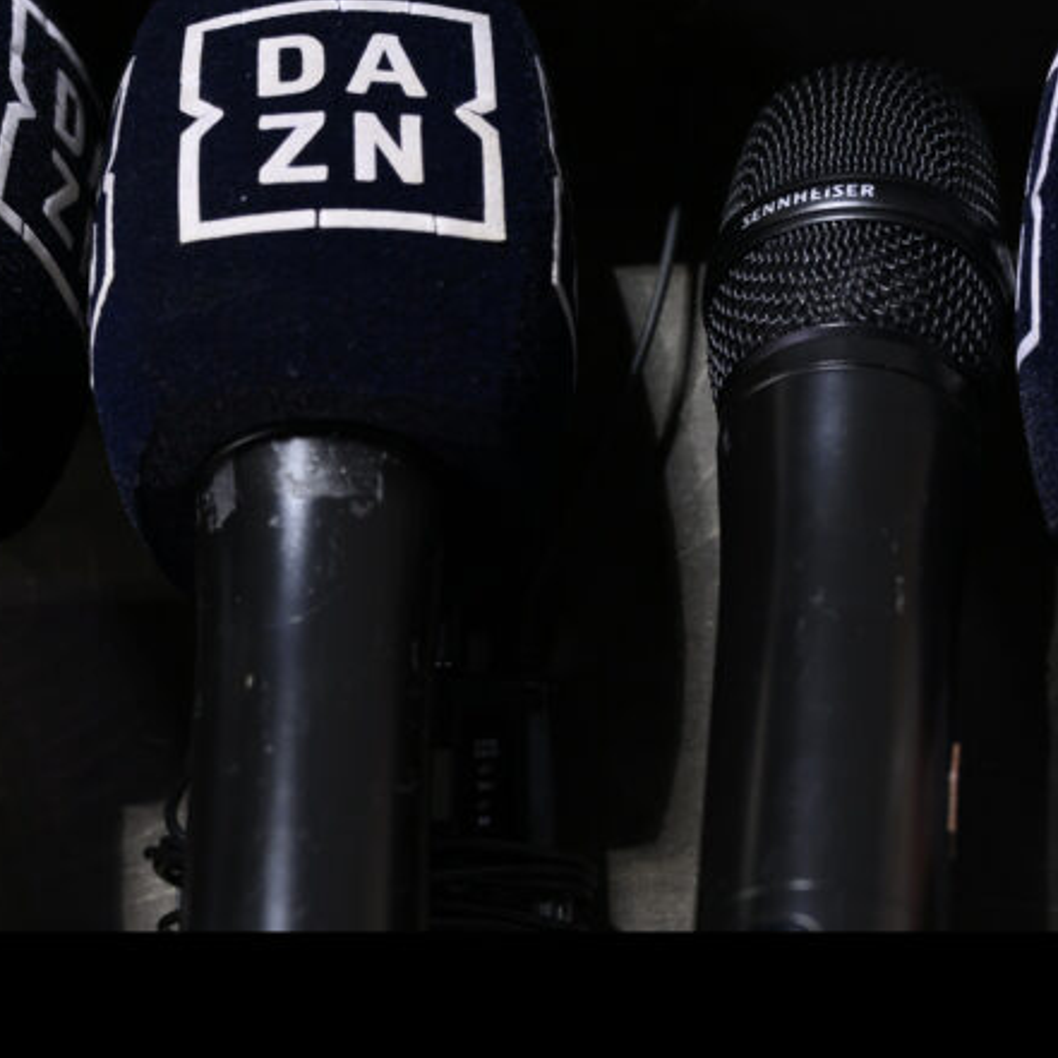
### camera to the microphone at 845,490 distance pls
~55.6 centimeters.

### Tell me the distance between the camera and the dazn logo at 341,123.
~55.6 centimeters.

### If I'm looking through this camera, how far away is point 329,627?
~53.1 centimeters.

### Could you tell me how far apart point 615,732 and the metal mesh grille at 862,250 really are?
~11.0 centimeters.

